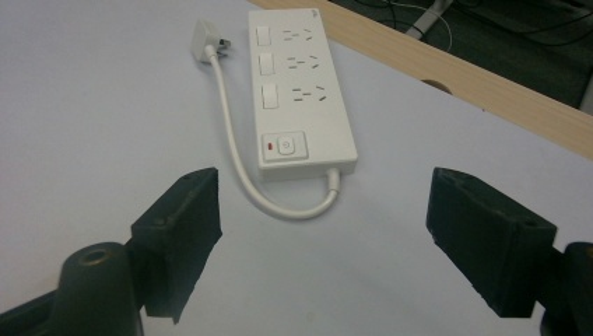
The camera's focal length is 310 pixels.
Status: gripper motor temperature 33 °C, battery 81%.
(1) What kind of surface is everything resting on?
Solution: A pale tabletop with a wood-coloured edge.
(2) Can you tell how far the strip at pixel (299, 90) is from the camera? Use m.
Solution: 0.293
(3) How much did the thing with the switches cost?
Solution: Can't tell from the photo.
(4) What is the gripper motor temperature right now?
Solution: 33 °C.
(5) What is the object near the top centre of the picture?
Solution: It is a white power strip with three sets of sockets and a short cord.
